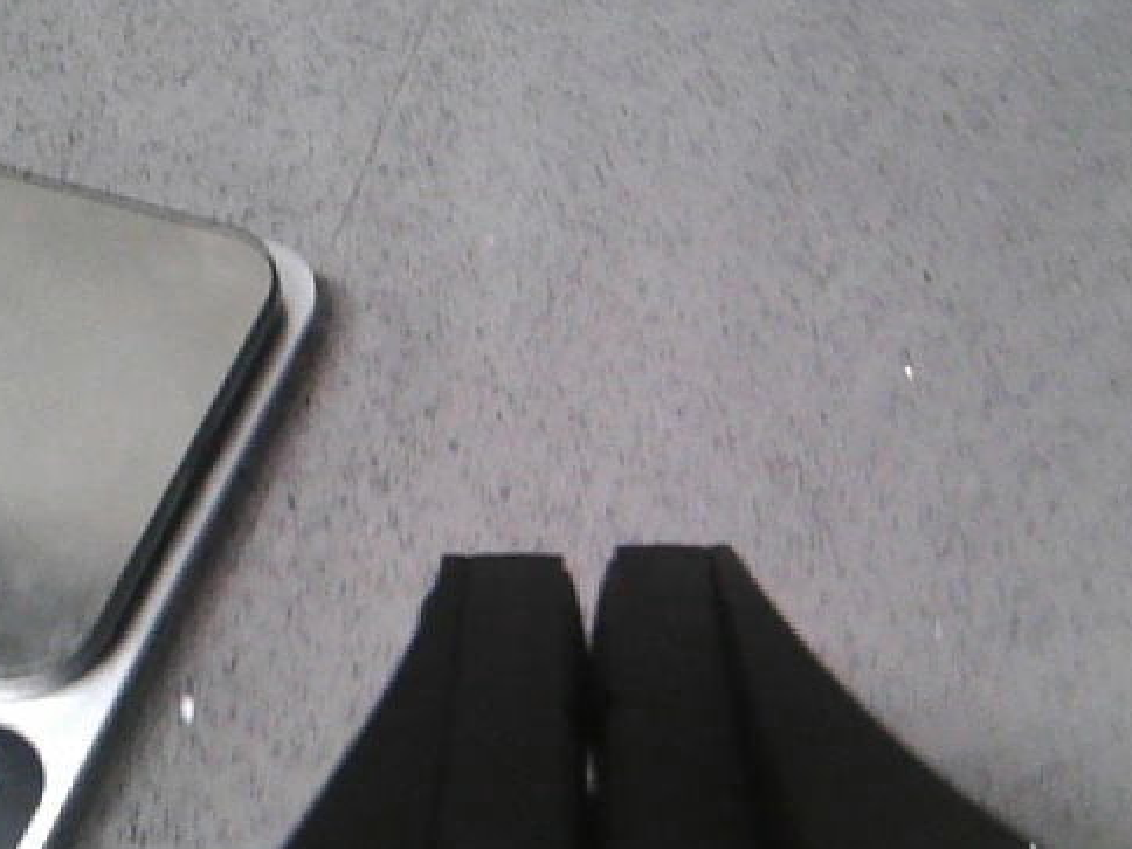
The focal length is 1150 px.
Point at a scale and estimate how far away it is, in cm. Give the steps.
Position in the image: (57, 363)
Endpoints: (67, 188), (67, 805)
Span in the image = 805 - 188 = 617 px
True span ≈ 17.2 cm
Depth = focal length · true span / span in the image = 1150 · 17.2 / 617 = 32.1 cm
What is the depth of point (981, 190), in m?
0.421
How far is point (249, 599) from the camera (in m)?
0.318
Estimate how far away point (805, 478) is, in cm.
35.2
